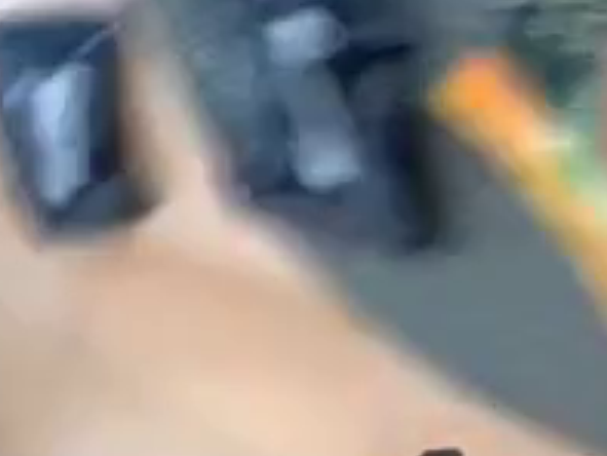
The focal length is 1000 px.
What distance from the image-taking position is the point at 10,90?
0.302 meters

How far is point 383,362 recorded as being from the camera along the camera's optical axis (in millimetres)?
211

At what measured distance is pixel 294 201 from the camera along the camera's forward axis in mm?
215

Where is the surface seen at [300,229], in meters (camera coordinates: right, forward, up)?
(0.000, 0.222, -0.001)

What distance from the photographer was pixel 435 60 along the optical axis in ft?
0.600

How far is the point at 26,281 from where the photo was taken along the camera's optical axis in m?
0.361

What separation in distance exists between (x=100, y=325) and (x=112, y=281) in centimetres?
2.0

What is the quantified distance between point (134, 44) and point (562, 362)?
15.0 cm

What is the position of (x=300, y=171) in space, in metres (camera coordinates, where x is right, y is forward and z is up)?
(0.001, 0.205, 0.011)

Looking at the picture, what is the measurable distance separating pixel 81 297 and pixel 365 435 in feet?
0.439

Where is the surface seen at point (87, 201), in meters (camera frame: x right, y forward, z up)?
(-0.054, 0.285, 0.006)

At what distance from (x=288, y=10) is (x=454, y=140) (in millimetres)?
40

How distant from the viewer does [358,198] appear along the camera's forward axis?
0.190 m

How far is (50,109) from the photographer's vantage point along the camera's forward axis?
11.24 inches

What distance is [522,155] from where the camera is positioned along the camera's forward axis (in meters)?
0.167

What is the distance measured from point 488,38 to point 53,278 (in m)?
0.207

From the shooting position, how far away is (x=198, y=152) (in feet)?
0.843
